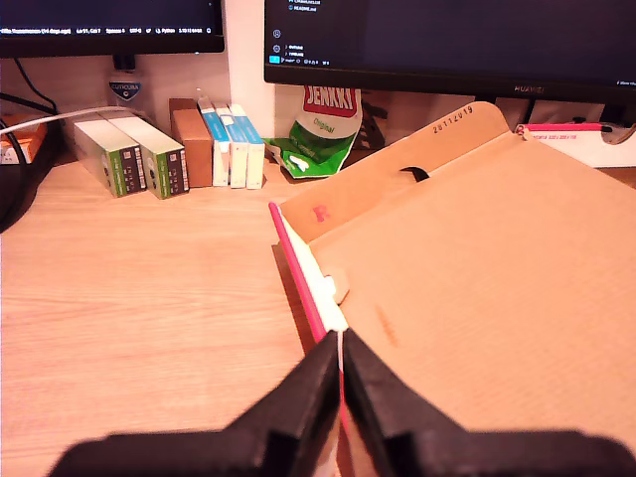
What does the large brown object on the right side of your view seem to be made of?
It seems to be made of cardboard.
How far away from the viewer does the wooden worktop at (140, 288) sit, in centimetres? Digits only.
33.3
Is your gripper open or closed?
Your question is about my gripper, and it looks closed, or nearly so, with its fingertips close together.
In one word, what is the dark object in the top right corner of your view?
Monitor
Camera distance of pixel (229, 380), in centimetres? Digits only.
27.4
